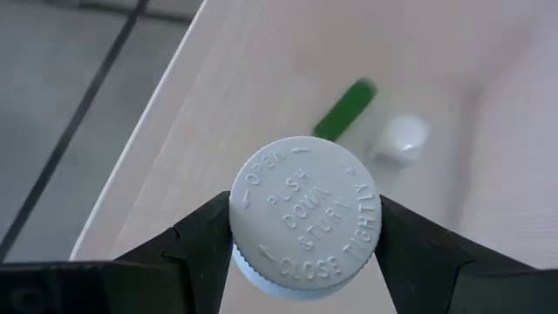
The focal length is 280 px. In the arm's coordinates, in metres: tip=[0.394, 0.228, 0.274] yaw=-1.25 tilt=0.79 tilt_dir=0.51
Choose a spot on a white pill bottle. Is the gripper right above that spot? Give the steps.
White pill bottle: at (304, 214)
Going straight down, the gripper lands at: (306, 208)
Error right in the picture ≈ 0.000 m
Error up in the picture ≈ -0.005 m
Picture right, in the arm's axes = (cos(yaw), sin(yaw)) = (cos(-1.25), sin(-1.25)) = (0.315, -0.949)
Picture up, in the arm's axes = (-sin(yaw), cos(yaw)) = (0.949, 0.315)
Move = error right · picture right + error up · picture up = 0.000 · (0.315, -0.949) + (-0.005) · (0.949, 0.315) = (-0.005, -0.002) m
Goal = tip + move = (0.394, 0.228) + (-0.005, -0.002) = (0.389, 0.226) m
Length of the move = √((-0.005)² + (-0.002)²) = 0.005 m
Lined up (within 0.02 m)? 0.005 < 0.02, so yes
